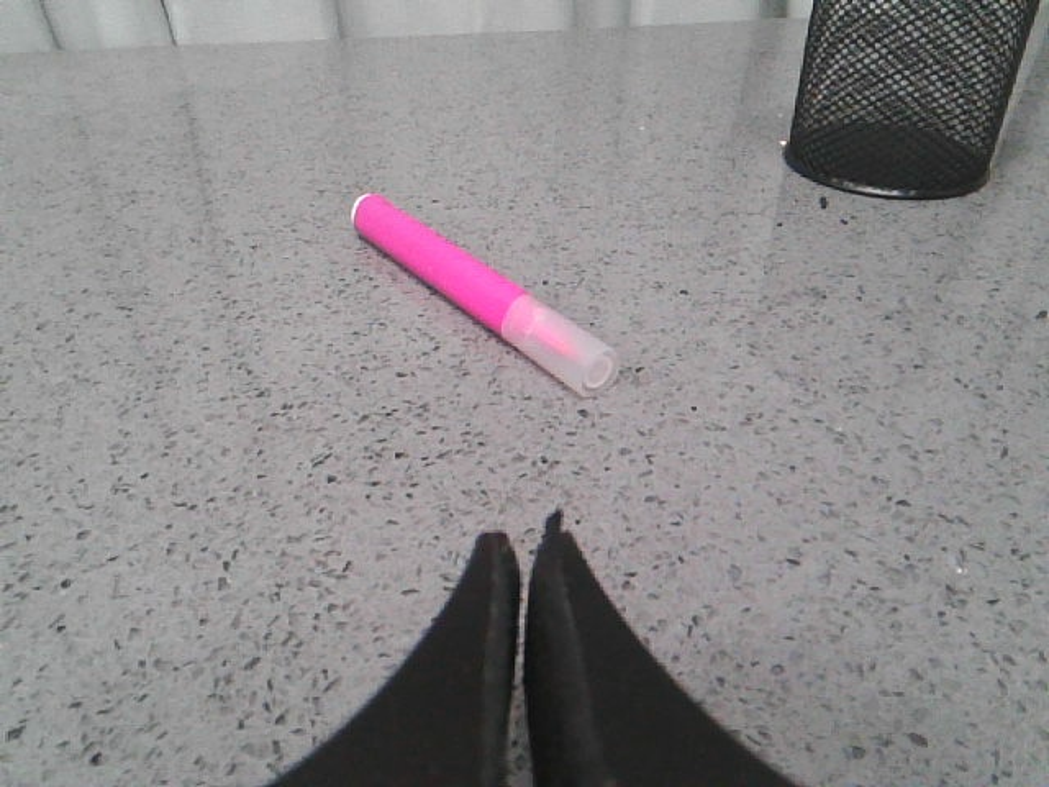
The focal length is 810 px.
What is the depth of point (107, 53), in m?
0.518
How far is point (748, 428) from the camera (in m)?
0.208
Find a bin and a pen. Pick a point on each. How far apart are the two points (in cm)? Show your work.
Bin: at (912, 90), depth: about 30.4 cm
Pen: at (474, 292), depth: about 24.6 cm
Gap in the image plane: about 17.9 cm
Depth gap = 30.4 - 24.6 = 5.8 cm
Straight-line distance = sqrt(gap in the image plane^2 + depth gap^2) = sqrt(17.9^2 + 5.8^2) = 18.8 cm
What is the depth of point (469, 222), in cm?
31.0
